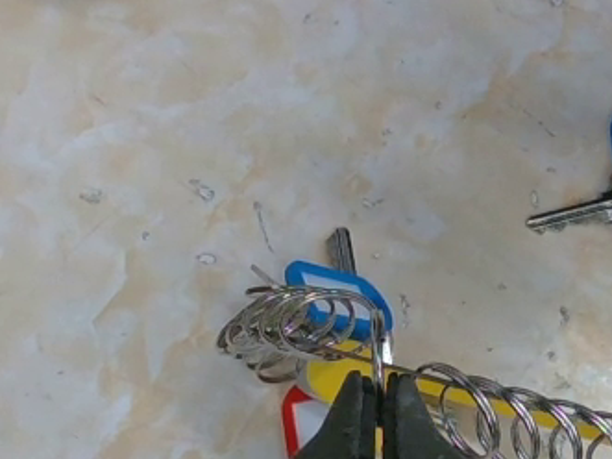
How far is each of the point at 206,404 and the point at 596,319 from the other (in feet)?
0.432

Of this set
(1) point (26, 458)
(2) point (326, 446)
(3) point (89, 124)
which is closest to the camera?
(2) point (326, 446)

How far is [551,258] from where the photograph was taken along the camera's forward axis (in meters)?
0.241

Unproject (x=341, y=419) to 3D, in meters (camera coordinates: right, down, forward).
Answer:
(0.006, 0.031, 0.115)

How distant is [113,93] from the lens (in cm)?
27.3

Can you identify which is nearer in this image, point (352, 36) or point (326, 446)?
point (326, 446)

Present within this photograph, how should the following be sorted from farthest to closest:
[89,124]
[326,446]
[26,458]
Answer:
[89,124]
[26,458]
[326,446]

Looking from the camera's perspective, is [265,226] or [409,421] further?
[265,226]

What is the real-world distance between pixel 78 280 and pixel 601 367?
0.176m

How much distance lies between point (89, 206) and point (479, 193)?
5.31 inches

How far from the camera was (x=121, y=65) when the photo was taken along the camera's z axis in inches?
10.91

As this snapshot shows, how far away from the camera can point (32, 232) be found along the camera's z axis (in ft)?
0.838

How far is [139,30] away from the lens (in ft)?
0.926

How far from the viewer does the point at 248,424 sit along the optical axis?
0.745 ft

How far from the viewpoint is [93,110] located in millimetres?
271

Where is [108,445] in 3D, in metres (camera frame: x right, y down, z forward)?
(-0.062, 0.068, 0.228)

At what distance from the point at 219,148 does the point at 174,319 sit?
6.3 cm

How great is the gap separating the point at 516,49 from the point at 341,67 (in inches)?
2.61

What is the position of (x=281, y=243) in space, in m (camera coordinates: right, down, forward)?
(-0.008, 0.005, 0.249)

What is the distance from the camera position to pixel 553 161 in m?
0.254

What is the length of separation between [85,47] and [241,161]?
0.075 meters

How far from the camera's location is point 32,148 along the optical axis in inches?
10.51
